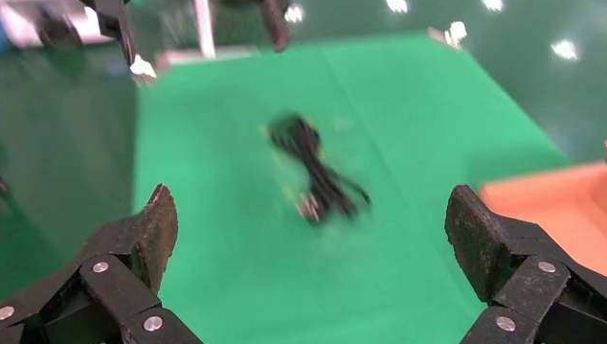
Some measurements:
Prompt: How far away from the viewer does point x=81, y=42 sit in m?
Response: 2.20 m

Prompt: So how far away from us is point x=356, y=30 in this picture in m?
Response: 2.24 m

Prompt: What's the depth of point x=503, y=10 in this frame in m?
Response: 2.44 m

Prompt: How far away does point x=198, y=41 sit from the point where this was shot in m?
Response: 2.20 m

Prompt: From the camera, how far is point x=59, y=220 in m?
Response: 1.44 m

